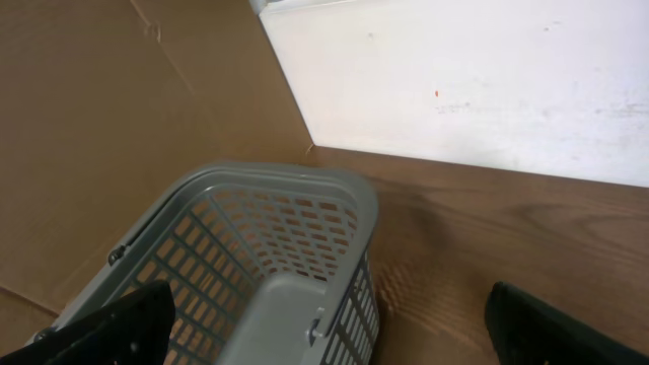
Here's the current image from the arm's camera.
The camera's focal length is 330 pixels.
Input: From the tips of the fingers, how far is it to the grey basket at pixel (x=254, y=234) in millimetres?
Output: 446
